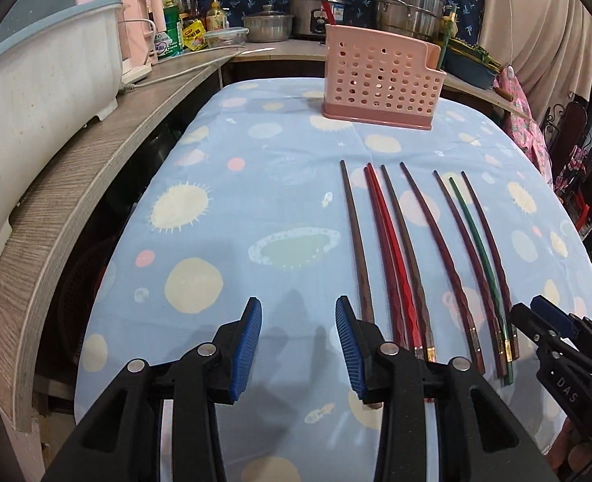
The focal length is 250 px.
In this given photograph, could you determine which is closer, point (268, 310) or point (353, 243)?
point (268, 310)

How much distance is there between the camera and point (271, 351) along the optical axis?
14.8 centimetres

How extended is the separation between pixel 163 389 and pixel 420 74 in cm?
41.3

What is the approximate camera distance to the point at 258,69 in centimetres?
57.6

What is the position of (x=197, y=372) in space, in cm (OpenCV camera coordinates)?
(-3.1, 4.1, 6.4)

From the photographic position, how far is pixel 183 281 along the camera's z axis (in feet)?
0.577

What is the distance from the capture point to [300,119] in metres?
0.326

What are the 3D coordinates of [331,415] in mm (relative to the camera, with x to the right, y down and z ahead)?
(21, 107, 122)

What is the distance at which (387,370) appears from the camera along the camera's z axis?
69mm

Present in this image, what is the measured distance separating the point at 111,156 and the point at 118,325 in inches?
6.09

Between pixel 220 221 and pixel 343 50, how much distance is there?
0.885 ft

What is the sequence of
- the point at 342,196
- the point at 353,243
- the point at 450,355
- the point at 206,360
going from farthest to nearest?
the point at 342,196 > the point at 353,243 > the point at 450,355 > the point at 206,360

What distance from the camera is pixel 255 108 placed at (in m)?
0.353

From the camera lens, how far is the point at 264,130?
30.6 centimetres

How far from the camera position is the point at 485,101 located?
60.1 centimetres

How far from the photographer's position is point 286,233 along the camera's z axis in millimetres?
204

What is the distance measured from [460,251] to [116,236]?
0.585 m

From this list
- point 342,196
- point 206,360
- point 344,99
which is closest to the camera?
point 206,360

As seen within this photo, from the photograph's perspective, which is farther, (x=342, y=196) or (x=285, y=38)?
(x=285, y=38)

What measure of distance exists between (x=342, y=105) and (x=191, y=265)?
297 millimetres

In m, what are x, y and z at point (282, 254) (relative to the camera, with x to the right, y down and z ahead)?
(-0.010, 0.011, 0.192)

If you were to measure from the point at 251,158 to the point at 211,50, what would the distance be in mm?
505

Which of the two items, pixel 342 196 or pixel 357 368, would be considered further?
pixel 342 196
